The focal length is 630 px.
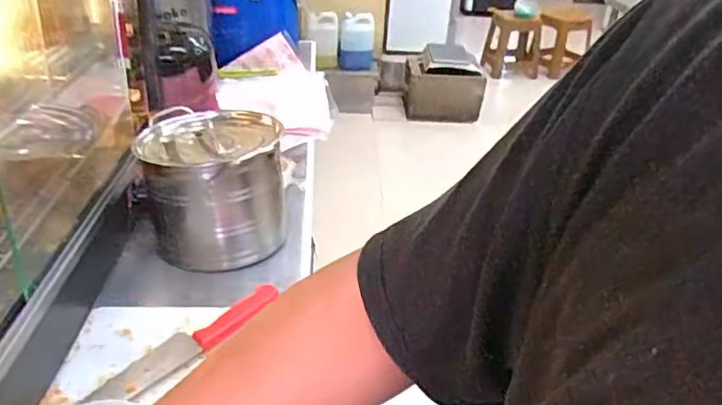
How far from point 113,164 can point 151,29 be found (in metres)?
0.318

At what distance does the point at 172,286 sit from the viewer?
0.945 metres

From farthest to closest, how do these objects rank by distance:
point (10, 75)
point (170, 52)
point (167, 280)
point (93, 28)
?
point (170, 52)
point (93, 28)
point (167, 280)
point (10, 75)

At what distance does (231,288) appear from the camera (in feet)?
3.057

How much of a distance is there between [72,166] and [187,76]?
40.5 centimetres

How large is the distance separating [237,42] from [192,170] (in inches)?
41.10

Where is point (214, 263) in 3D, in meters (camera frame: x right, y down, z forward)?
(-0.220, 0.092, 0.949)

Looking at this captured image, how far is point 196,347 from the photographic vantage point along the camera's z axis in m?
0.796

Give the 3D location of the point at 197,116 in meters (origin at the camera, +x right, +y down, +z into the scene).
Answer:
(-0.268, -0.141, 1.038)

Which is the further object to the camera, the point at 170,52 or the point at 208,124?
the point at 170,52

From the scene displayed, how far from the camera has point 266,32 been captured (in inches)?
74.02

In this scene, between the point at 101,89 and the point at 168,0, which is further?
the point at 168,0

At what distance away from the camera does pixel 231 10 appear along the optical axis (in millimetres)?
1759

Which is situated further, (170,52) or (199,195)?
(170,52)

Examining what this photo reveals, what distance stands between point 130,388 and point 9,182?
0.338m

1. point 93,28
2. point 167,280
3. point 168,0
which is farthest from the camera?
point 168,0

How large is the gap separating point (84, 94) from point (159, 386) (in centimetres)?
77.3

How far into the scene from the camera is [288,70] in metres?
1.768

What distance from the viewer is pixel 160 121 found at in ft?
3.336

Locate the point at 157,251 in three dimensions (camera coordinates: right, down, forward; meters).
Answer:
(-0.314, 0.076, 0.981)

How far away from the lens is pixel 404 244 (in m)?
0.358

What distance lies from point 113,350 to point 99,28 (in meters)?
0.626

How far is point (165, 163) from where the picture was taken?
3.015 feet
